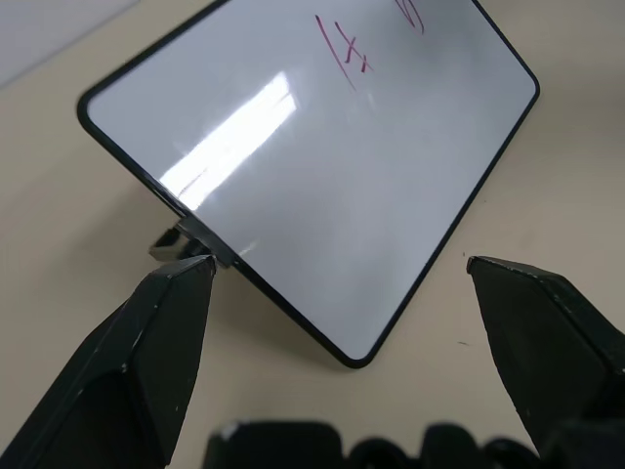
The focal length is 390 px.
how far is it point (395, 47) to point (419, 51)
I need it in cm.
2.0 cm
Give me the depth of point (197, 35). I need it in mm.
190 mm
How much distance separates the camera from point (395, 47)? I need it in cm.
25.2 cm
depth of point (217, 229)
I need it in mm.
184 mm
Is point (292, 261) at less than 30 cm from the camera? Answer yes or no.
yes
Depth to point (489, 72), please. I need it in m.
0.289 m
